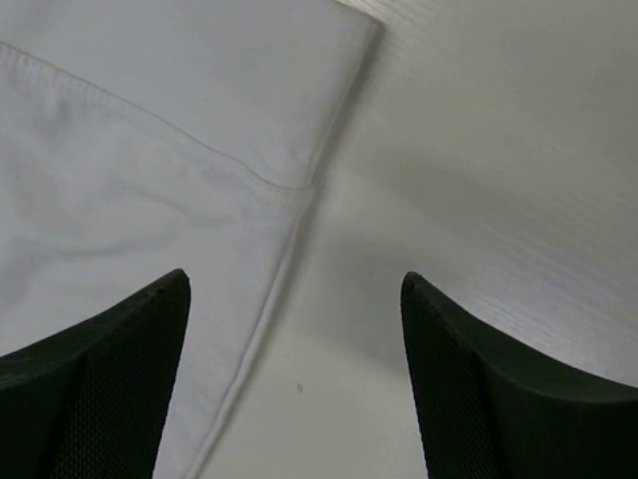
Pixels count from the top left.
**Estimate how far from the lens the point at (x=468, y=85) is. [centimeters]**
About 17.6 centimeters.

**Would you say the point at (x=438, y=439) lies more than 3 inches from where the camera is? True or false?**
True.

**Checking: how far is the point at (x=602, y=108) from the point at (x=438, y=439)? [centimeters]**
About 12.6 centimeters.

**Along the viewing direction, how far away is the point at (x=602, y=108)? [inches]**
About 6.7 inches.

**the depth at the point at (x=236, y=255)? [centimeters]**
About 22.3 centimeters.

